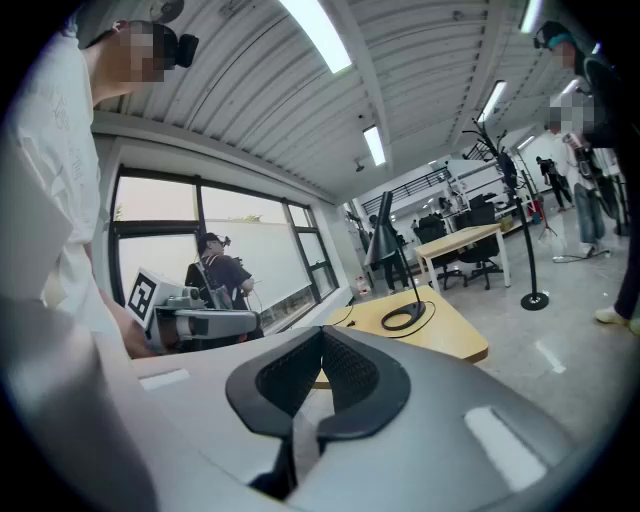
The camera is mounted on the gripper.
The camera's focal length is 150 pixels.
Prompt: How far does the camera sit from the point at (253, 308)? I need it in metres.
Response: Around 1.73 m.

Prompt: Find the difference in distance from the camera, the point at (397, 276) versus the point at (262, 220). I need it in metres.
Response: Around 1.25 m, I think.

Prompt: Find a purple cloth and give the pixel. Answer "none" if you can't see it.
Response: none

